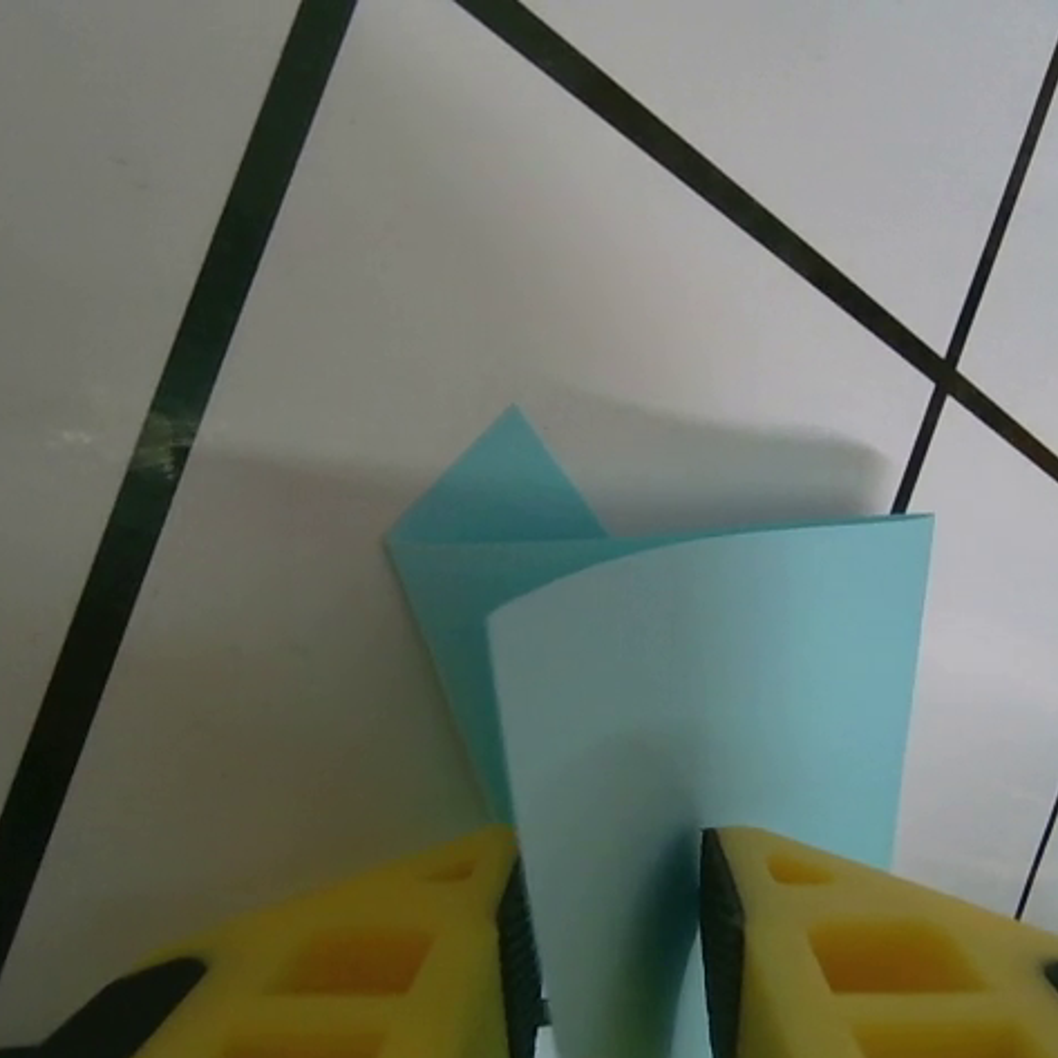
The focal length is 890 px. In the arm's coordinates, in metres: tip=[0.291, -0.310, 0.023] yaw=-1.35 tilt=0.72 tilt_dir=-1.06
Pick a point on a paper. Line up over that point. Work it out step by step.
Paper: pixel (716, 674)
Going straight down, the gripper lands at: (624, 864)
Gap right in the picture ≈ 0.013 m
Gap up in the picture ≈ 0.018 m
Picture right, in the arm's axes = (cos(yaw), sin(yaw)) = (cos(-1.35), sin(-1.35)) = (0.219, -0.976)
Picture up, in the arm's axes = (-sin(yaw), cos(yaw)) = (0.976, 0.219)
Move = gap right × picture right + gap up × picture up = 0.013 × (0.219, -0.976) + 0.018 × (0.976, 0.219) = (0.020, -0.009) m
Goal = tip + move = (0.291, -0.310) + (0.020, -0.009) = (0.311, -0.319) m
Length of the move = √(0.020² + (-0.009)²) = 0.022 m
Lined up to begin with (within 0.02 m)? 0.022 ≥ 0.02, so no
